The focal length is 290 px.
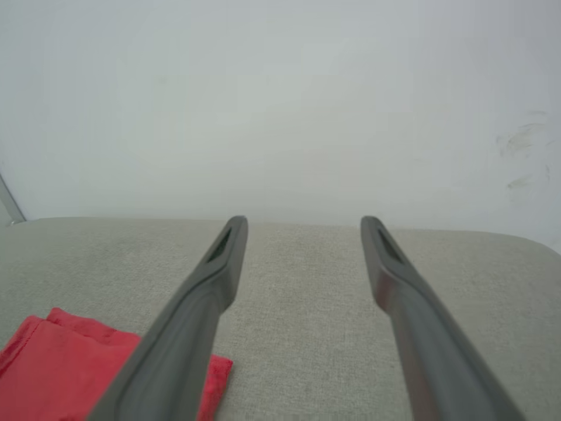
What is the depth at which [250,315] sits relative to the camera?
326mm

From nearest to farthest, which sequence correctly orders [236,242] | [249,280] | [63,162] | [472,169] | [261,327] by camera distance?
1. [236,242]
2. [261,327]
3. [249,280]
4. [472,169]
5. [63,162]

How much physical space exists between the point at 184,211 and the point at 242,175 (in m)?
0.208

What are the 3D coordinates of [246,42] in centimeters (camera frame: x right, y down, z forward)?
(-6.7, -33.3, 56.2)

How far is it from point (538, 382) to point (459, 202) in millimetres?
439

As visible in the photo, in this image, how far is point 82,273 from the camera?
43.5 centimetres

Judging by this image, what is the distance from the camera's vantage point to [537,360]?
0.247 metres

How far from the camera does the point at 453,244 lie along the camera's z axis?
0.424 metres

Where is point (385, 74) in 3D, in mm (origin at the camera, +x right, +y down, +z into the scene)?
(200, -261, 528)

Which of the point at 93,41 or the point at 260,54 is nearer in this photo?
the point at 260,54

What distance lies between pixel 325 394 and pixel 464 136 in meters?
0.539

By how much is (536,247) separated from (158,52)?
802 millimetres

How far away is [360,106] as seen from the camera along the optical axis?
1.850 feet

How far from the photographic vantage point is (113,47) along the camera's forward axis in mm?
633

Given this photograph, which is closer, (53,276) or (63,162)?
(53,276)

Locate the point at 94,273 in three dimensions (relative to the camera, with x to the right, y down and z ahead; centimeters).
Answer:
(-27.3, 9.3, 43.1)

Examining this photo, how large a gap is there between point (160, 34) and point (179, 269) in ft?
1.630

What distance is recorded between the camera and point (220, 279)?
0.083 metres

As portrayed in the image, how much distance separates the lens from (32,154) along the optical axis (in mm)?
835

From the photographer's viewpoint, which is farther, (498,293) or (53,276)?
(53,276)

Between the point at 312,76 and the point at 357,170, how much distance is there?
216 millimetres

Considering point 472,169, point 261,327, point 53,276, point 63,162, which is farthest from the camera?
point 63,162

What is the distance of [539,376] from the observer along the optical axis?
234 mm
